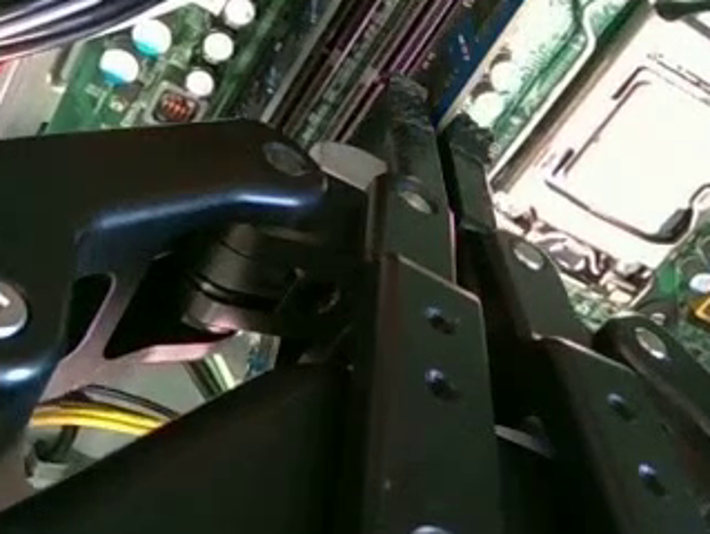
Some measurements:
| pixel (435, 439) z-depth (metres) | 0.078 |
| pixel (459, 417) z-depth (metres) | 0.082 |
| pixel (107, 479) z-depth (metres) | 0.068 |
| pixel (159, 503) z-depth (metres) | 0.068 |
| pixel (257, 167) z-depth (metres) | 0.110 |
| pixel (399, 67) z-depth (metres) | 0.181 |
